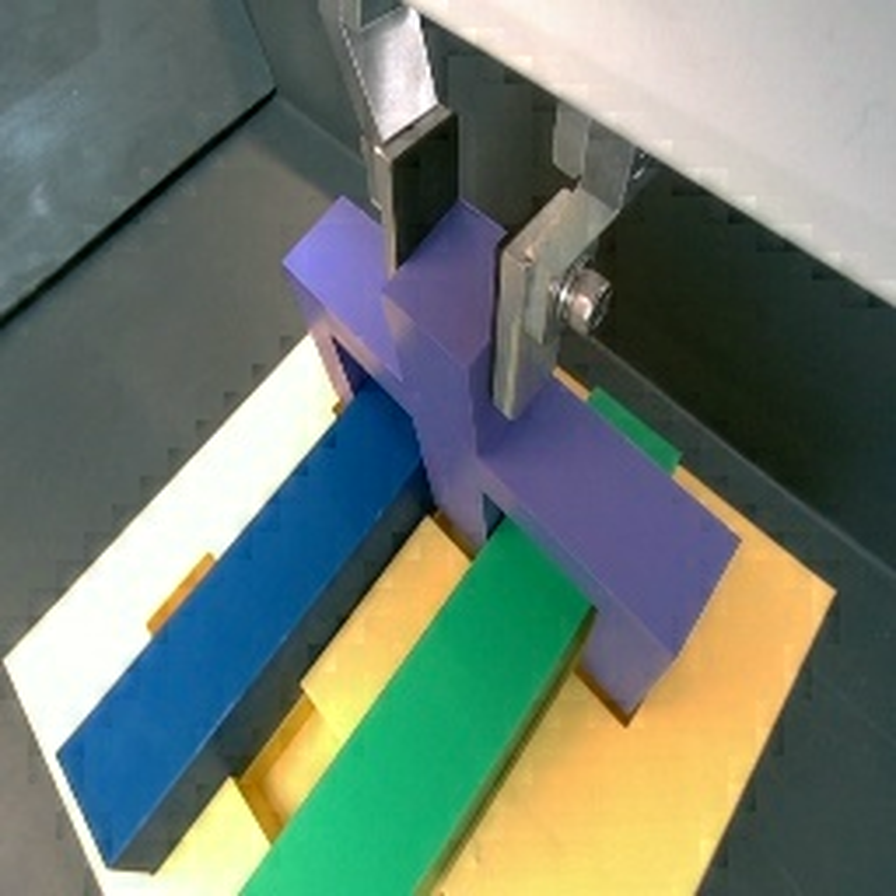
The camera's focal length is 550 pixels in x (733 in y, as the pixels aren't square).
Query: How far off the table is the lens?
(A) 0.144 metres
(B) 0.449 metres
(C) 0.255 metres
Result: C
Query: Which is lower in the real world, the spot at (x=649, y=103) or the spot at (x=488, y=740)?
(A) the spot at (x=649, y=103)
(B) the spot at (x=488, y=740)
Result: B
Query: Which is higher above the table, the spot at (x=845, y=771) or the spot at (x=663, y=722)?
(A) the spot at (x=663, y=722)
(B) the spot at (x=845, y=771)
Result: A
